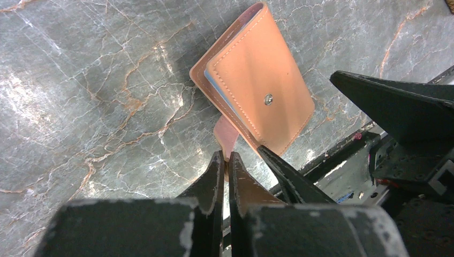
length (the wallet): 0.10 m
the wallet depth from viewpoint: 0.15 m
